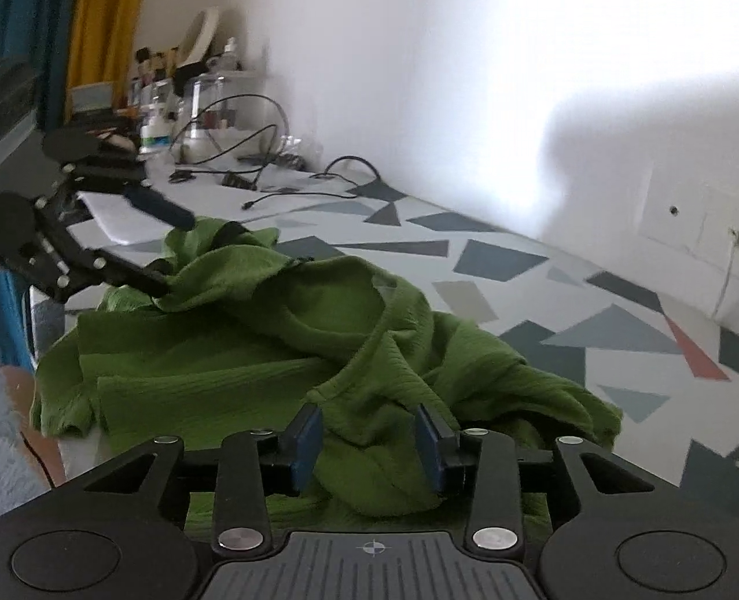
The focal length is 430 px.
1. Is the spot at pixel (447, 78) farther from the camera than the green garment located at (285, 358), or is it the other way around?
the spot at pixel (447, 78)
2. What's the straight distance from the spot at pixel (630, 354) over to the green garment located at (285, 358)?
29.2 cm
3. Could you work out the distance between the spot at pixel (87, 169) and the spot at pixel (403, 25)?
62.5 cm
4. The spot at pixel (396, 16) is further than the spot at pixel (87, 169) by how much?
41.1 cm
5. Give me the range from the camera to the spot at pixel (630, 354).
33.3 cm
